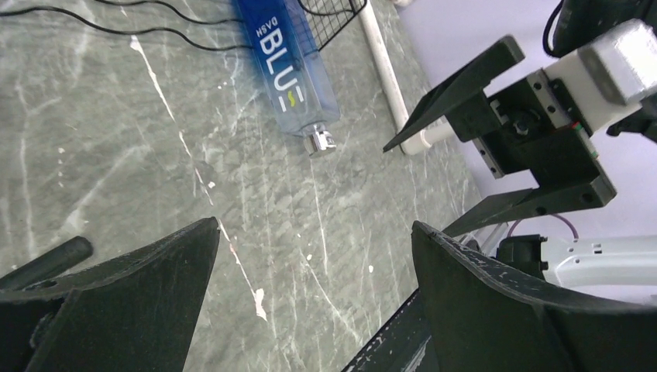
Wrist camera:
Distance of point (136, 49) from camera < 20 cm? -> No
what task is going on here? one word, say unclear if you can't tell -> unclear
Need depth of point (352, 262) from the camera. Use centimeters. Round it. Just the number. -> 45
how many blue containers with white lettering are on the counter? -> just one
Under 40 cm from the camera, point (574, 225)? -> No
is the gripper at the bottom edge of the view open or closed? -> open, nothing between the fingers
Looking at this photo, is point (407, 311) or the bottle near (290, 70) farther from where the picture was taken? -> point (407, 311)
